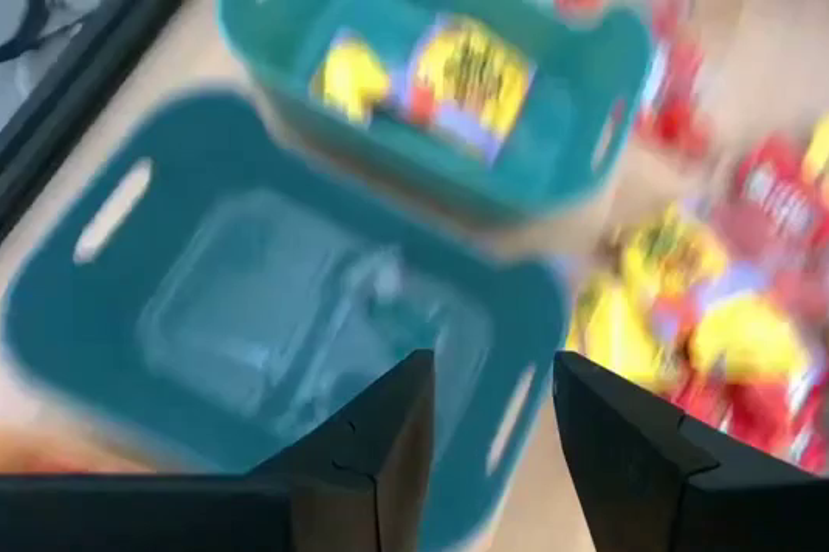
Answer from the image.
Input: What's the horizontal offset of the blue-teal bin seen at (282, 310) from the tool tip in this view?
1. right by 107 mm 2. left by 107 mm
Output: 2
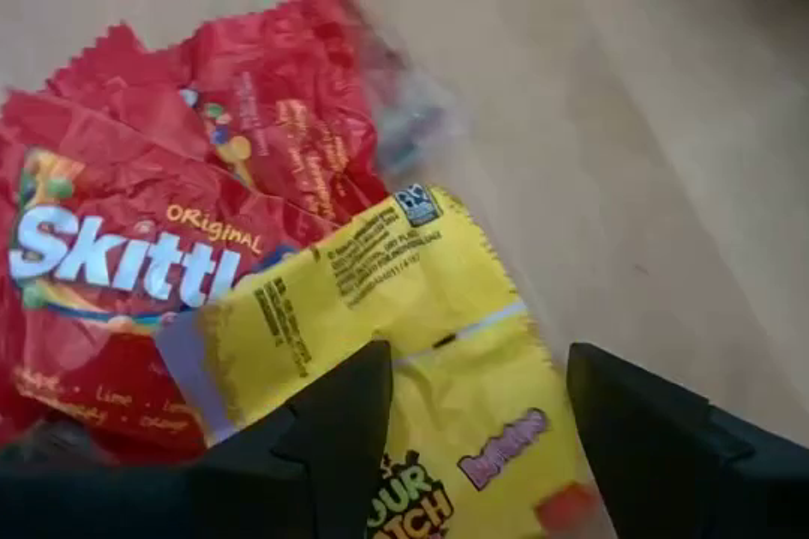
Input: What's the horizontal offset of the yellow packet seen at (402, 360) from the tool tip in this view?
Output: left by 16 mm
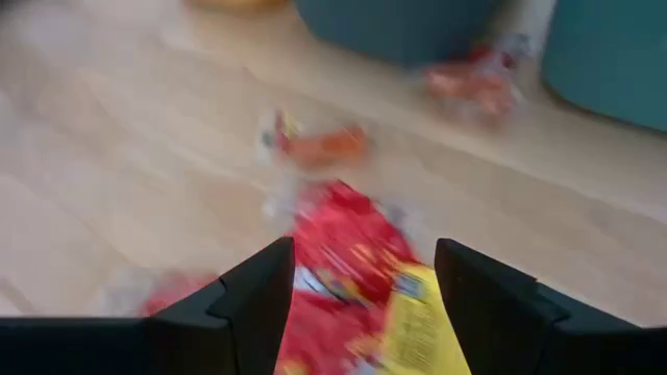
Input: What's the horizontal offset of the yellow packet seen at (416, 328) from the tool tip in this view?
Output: right by 19 mm
